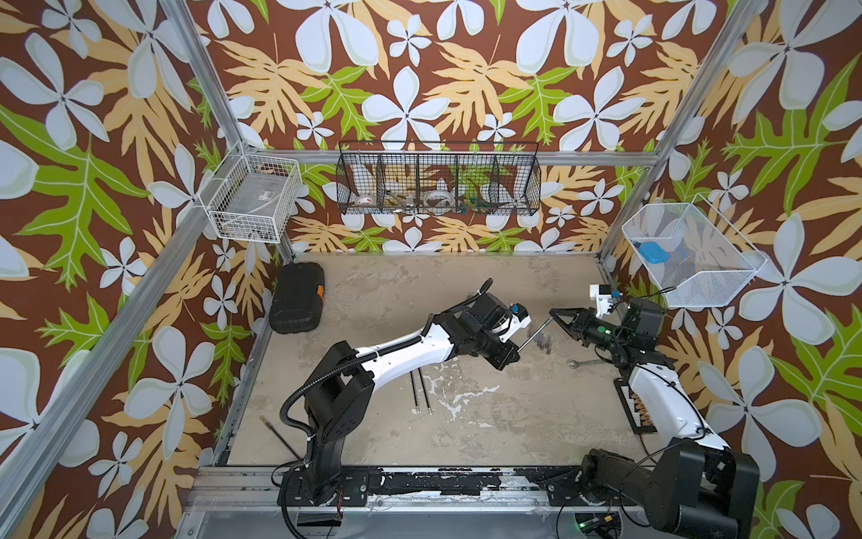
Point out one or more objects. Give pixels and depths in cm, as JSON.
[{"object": "white mesh corner basket", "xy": [709, 261], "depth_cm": 78.7}, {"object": "white wire basket", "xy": [256, 198], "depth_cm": 86.9}, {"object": "black wire basket", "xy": [487, 178], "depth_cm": 99.2}, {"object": "black base mounting rail", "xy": [553, 487], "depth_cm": 75.5}, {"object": "thin black rod", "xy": [263, 418], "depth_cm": 86.1}, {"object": "blue object in basket", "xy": [655, 254], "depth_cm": 86.9}]
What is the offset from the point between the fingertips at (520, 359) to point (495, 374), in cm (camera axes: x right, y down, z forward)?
-3.4, 7.1, 13.3
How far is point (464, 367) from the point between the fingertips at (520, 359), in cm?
19.8
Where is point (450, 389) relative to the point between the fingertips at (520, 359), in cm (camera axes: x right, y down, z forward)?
-16.2, 10.5, 10.3
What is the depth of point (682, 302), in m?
0.884
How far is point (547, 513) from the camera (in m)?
0.725
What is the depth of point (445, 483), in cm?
76.7
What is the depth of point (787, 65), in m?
0.622
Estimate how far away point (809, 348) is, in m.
0.573
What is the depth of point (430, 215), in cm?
114.1
